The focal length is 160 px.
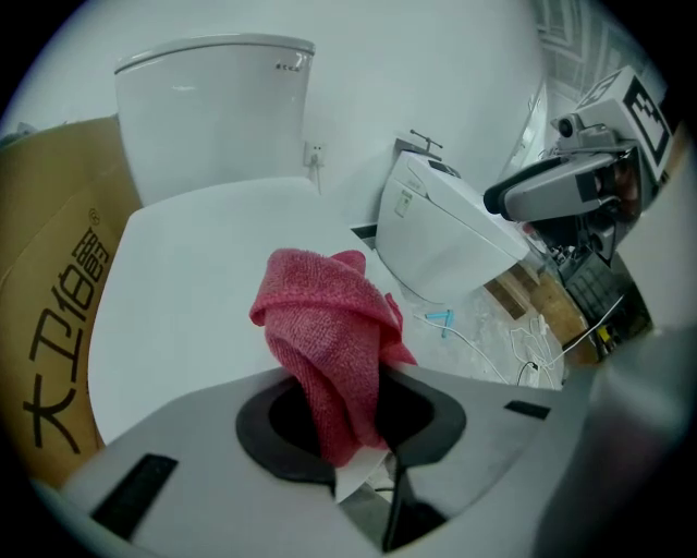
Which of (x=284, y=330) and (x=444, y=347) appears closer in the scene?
(x=284, y=330)

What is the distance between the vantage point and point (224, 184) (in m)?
0.238

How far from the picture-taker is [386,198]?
72.2 centimetres

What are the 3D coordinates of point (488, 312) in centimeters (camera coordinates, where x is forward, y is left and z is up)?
(79.8, -84.9, -20.5)

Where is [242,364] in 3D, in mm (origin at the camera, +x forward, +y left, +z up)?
(114, 87, -72)

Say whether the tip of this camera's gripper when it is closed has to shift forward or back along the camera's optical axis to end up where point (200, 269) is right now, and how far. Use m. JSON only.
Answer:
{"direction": "forward", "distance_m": 0.039}

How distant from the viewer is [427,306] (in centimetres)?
74.0

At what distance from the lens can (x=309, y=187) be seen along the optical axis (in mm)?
296

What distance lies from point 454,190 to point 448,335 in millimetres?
598

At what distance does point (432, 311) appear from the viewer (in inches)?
28.58

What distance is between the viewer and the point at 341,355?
65 millimetres

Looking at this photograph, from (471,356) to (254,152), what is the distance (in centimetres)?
102.4

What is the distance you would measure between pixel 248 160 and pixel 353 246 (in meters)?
0.282

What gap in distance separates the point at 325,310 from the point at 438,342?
2.411 ft

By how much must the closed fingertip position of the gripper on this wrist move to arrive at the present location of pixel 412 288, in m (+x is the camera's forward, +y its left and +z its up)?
(0.664, -0.312, 0.004)

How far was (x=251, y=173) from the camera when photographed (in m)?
0.279

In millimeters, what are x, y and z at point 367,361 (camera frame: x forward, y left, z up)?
(70, -9, -38)

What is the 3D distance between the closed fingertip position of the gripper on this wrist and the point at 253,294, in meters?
0.116

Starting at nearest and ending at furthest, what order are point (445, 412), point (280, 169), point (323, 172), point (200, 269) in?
point (445, 412)
point (200, 269)
point (280, 169)
point (323, 172)

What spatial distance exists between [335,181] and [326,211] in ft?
1.537

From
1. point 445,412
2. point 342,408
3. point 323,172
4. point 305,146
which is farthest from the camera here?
point 323,172

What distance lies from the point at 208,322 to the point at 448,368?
2.513ft

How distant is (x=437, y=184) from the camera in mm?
490

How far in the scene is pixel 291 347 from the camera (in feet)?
0.214

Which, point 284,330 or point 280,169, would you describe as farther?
point 280,169

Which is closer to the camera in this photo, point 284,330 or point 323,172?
point 284,330

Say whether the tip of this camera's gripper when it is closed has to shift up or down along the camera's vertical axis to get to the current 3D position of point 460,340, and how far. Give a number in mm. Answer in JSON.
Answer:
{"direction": "down", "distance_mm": 237}
